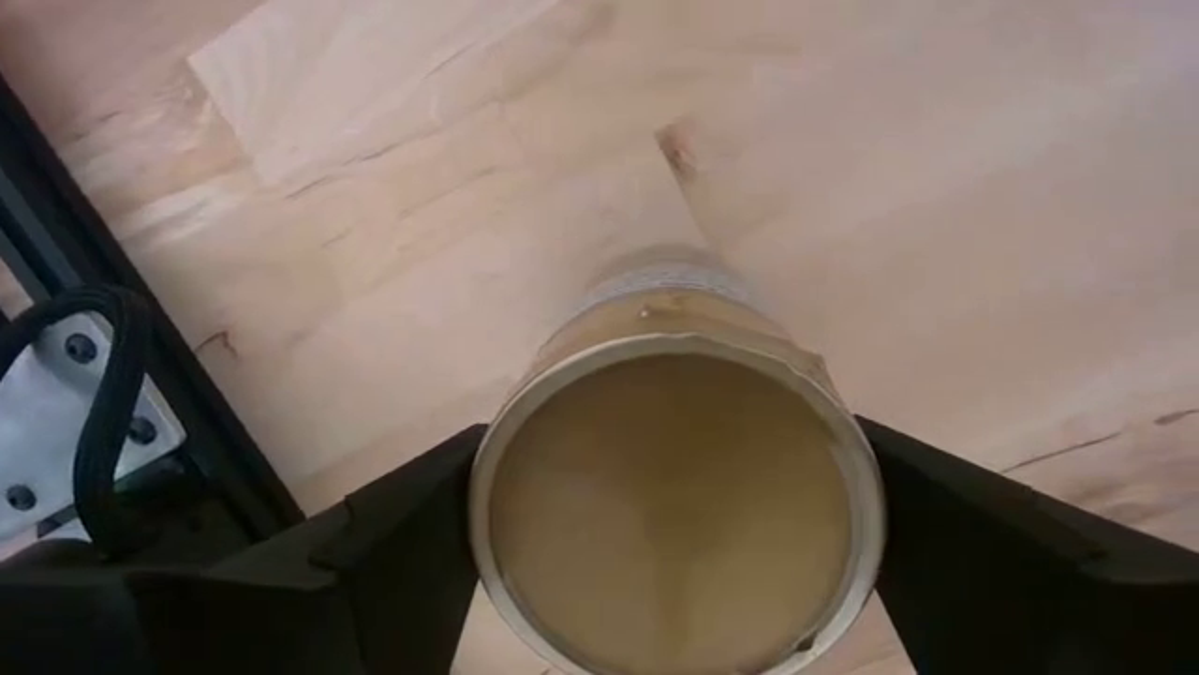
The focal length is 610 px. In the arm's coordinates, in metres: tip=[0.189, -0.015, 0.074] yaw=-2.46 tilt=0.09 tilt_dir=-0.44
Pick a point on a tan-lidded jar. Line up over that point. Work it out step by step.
Tan-lidded jar: at (677, 488)
Where the gripper would land: (660, 449)
Error right in the picture ~ 0.002 m
Error up in the picture ~ 0.004 m
Picture right, in the arm's axes = (cos(yaw), sin(yaw)) = (cos(-2.46), sin(-2.46)) = (-0.777, -0.630)
Picture up, in the arm's axes = (-sin(yaw), cos(yaw)) = (0.630, -0.777)
Move = error right * picture right + error up * picture up = 0.002 * (-0.777, -0.630) + 0.004 * (0.630, -0.777) = (0.001, -0.004) m
New position = tip + move = (0.189, -0.015) + (0.001, -0.004) = (0.190, -0.019) m
Length of the move = sqrt(0.001**2 + (-0.004)**2) = 0.004 m
Lined up before moving (within 0.02 m)? 0.004 < 0.02, so yes
